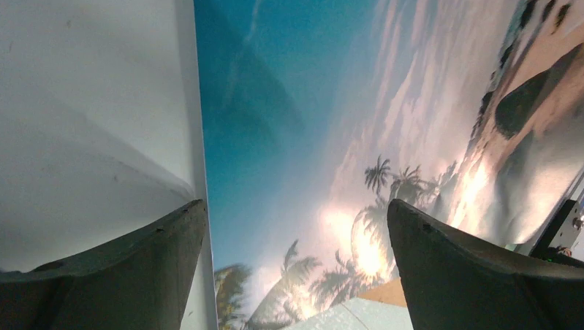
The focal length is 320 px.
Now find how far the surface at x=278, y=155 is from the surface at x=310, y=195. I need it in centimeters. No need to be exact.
Looks like 3 centimeters.
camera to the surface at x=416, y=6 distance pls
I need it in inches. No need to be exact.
Looks like 7 inches.
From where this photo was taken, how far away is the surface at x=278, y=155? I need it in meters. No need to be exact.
Close to 0.17 meters.
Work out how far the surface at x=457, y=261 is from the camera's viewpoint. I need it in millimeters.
Depth: 83 millimeters.
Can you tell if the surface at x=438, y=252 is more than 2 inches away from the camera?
yes
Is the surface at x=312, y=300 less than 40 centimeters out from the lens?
yes
